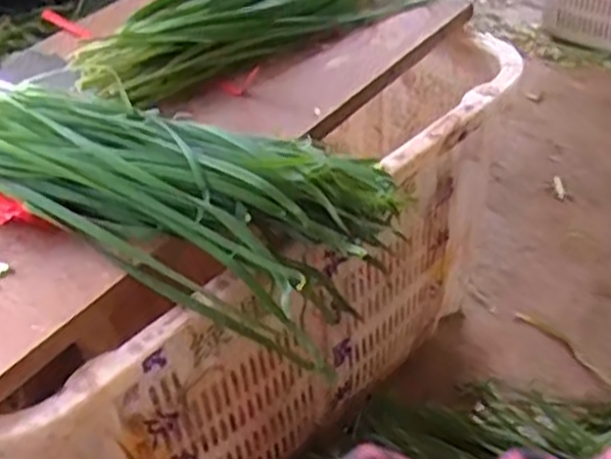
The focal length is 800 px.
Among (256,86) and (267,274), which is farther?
(256,86)

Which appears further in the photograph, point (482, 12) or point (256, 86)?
point (482, 12)

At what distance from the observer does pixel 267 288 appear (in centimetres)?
60.6

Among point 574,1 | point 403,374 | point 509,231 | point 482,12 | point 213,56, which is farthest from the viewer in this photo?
point 482,12

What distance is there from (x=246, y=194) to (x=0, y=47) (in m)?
0.605

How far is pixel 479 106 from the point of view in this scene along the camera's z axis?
29.14 inches

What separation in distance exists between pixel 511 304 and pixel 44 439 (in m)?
0.650

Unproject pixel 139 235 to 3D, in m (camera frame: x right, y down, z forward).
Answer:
(-0.127, 0.005, 0.610)

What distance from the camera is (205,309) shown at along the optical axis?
0.595 m

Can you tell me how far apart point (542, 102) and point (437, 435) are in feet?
2.174

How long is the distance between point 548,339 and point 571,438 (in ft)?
0.735

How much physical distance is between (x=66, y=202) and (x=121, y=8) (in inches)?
17.98

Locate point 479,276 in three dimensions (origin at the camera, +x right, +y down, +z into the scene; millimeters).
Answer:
(227, 62, 1049)

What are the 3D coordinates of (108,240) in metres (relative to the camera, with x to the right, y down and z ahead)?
(-0.149, 0.009, 0.602)

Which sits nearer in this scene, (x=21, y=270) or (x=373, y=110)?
(x=21, y=270)

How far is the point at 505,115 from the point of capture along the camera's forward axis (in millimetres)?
1238

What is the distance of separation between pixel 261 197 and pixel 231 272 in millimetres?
61

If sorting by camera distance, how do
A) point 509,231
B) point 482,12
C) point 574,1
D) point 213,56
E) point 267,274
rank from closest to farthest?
point 267,274, point 213,56, point 509,231, point 574,1, point 482,12

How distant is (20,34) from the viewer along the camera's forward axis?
1.060 metres

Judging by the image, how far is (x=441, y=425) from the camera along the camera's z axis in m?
0.772

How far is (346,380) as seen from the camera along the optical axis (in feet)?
2.773

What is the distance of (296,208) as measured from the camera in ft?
1.955

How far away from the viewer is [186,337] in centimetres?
61.8
